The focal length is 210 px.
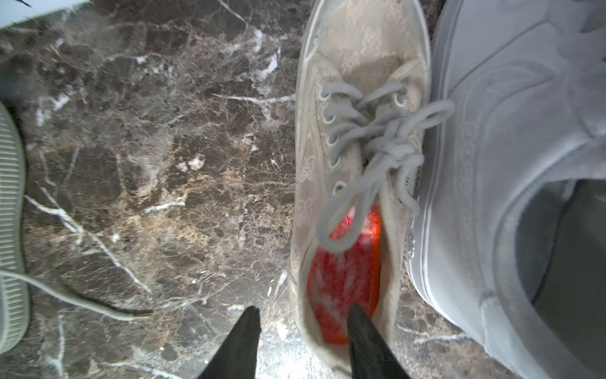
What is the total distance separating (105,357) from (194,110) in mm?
245

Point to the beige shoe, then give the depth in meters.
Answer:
(357, 42), 0.139 meters

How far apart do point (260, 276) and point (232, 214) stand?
5.9cm

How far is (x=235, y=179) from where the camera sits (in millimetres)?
196

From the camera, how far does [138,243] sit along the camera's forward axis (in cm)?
20.7

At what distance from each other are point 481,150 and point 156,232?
0.837 feet

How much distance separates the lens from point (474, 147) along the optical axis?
0.359ft

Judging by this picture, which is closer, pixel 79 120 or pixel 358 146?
pixel 358 146

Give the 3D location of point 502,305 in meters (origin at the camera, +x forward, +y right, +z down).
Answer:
(0.090, 0.086, 0.044)

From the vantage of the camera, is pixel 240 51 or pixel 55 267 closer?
pixel 240 51

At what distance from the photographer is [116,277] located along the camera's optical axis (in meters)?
0.210

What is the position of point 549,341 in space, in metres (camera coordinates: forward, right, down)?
(0.079, 0.093, 0.051)

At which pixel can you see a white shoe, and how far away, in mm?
[491,164], 98 mm

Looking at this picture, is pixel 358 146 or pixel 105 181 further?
pixel 105 181

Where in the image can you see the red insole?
(341,282)

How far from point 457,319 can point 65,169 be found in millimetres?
354

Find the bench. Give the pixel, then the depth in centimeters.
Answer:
(148, 164), 20.6 centimeters

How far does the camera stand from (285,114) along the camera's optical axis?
0.191 m

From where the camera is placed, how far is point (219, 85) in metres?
0.197

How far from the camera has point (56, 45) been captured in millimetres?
216

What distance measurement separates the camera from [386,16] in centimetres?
13.4
